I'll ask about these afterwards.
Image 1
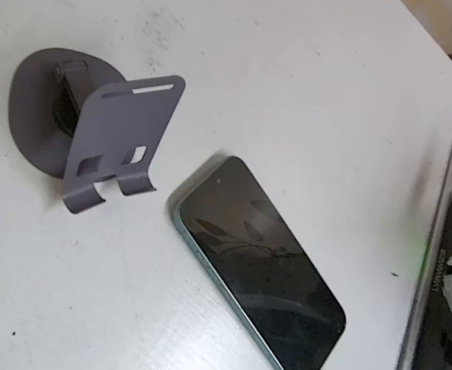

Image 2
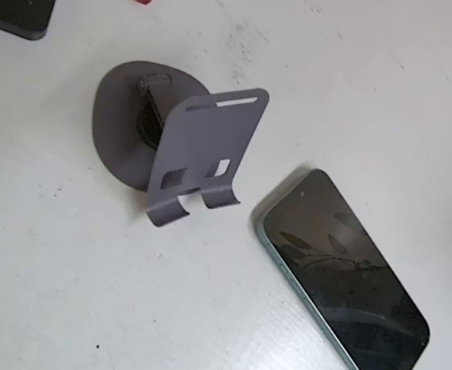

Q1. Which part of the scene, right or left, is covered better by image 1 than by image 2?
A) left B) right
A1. B

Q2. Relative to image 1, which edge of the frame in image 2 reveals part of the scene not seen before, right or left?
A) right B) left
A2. B

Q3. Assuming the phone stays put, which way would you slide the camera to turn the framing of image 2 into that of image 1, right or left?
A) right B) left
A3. A

